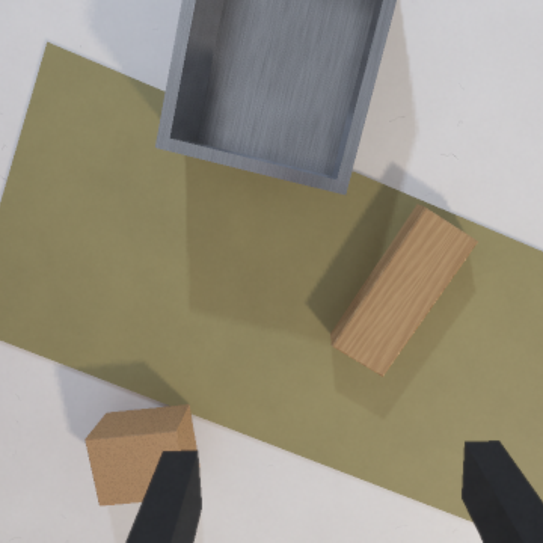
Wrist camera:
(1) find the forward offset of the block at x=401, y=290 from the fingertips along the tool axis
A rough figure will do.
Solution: Something like 24 centimetres.
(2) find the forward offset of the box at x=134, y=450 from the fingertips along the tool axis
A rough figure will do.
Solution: Something like 23 centimetres.
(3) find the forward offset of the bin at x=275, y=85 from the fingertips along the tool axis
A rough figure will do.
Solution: Something like 27 centimetres.
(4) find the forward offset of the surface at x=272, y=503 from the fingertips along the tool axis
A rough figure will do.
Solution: Something like 27 centimetres.
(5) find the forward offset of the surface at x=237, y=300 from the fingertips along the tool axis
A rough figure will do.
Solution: Something like 27 centimetres.
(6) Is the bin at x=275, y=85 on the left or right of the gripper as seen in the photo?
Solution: Left!
